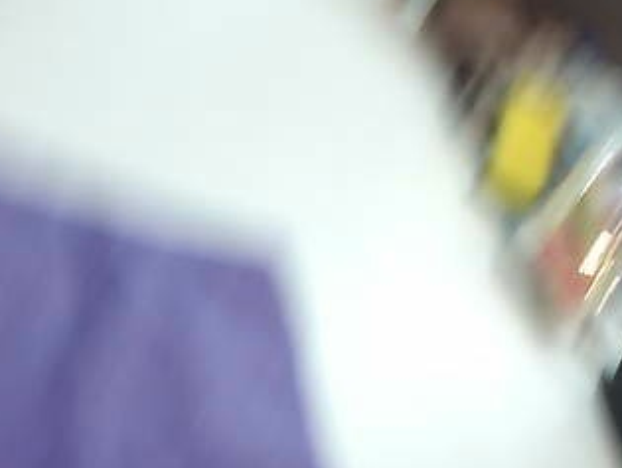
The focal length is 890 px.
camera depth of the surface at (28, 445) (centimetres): 32.3
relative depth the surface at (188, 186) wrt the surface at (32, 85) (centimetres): 6.2
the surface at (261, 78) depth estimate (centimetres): 59.8
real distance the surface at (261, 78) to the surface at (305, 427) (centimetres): 24.6
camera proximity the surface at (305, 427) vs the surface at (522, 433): surface at (305, 427)
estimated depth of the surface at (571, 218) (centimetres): 85.4
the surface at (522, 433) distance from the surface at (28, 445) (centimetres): 45.7
